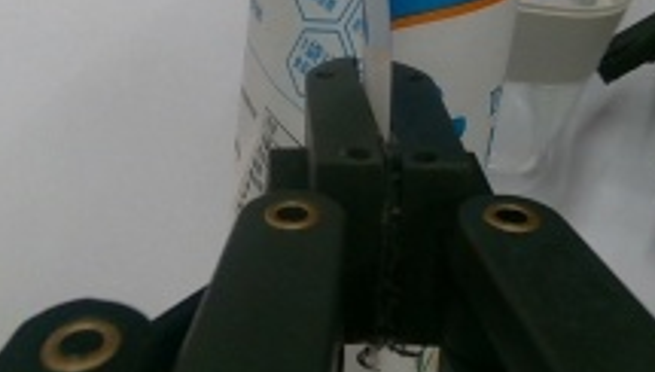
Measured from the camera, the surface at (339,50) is 0.141 metres away.
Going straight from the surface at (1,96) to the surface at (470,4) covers 0.264 metres.
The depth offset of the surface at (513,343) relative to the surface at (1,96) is -0.247 metres.
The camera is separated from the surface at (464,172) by 0.087 metres.
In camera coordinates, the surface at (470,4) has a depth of 0.123 metres.
